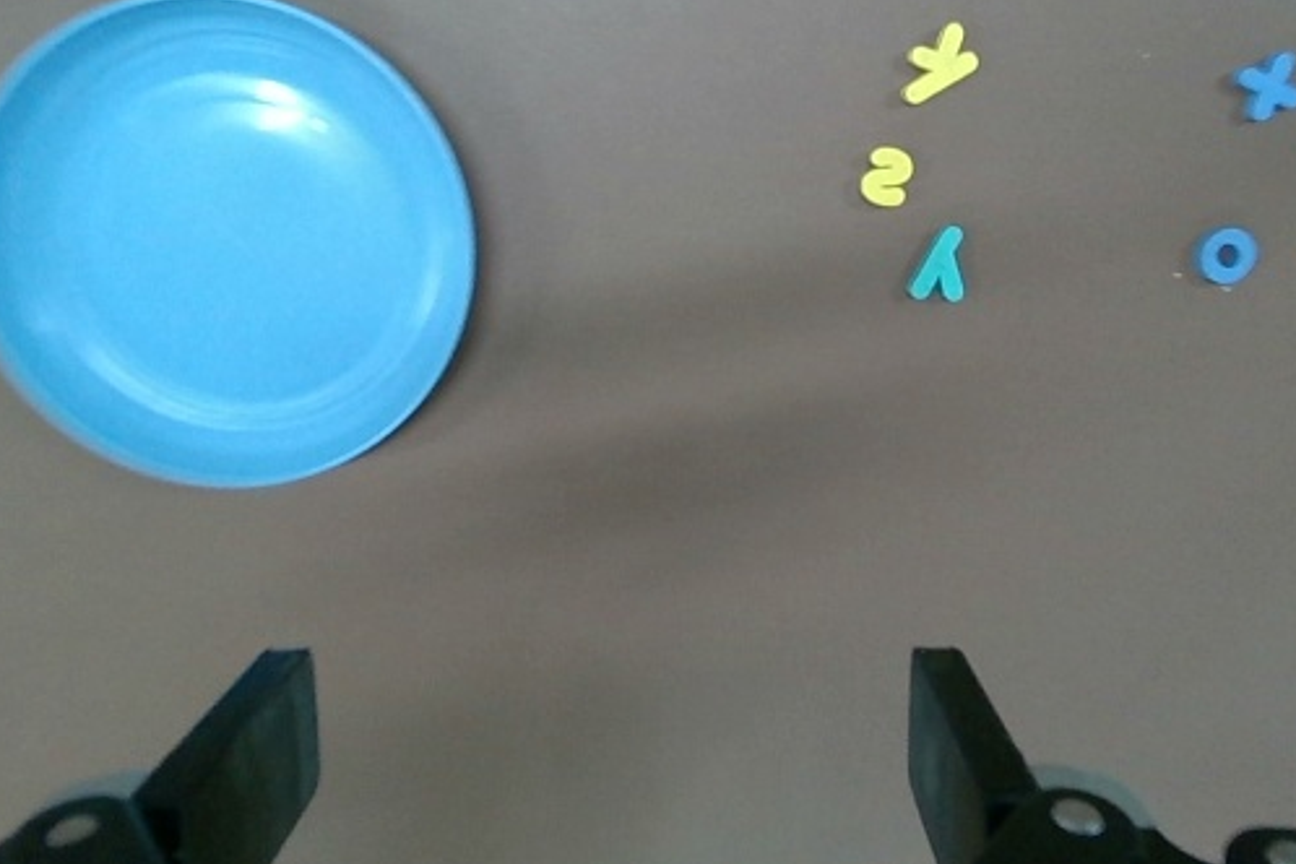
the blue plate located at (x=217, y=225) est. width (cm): 19.9
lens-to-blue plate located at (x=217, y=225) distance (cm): 41.1
